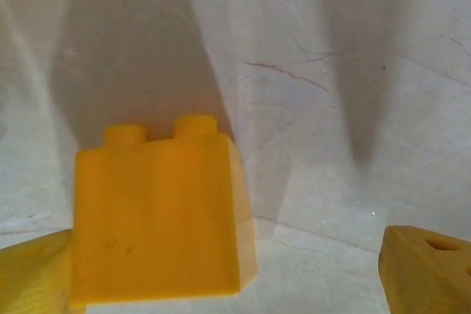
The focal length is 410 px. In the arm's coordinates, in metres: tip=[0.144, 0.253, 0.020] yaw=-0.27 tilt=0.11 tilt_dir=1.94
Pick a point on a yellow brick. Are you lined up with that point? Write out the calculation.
Yellow brick: at (156, 220)
Spot straight below the gripper: (235, 250)
Offset right in the image ≈ -0.014 m
Offset up in the image ≈ 0.017 m
Image right, in the arm's axes = (cos(yaw), sin(yaw)) = (cos(-0.27), sin(-0.27)) = (0.964, -0.267)
Image up, in the arm's axes = (-sin(yaw), cos(yaw)) = (0.267, 0.964)
Move = offset right · image right + offset up · image up = -0.014 · (0.964, -0.267) + 0.017 · (0.267, 0.964) = (-0.009, 0.020) m
New position = tip + move = (0.144, 0.253) + (-0.009, 0.020) = (0.135, 0.273) m
Length of the move = √((-0.009)² + 0.020²) = 0.022 m
Lined up (within 0.02 m)? 0.022 ≥ 0.02, so no
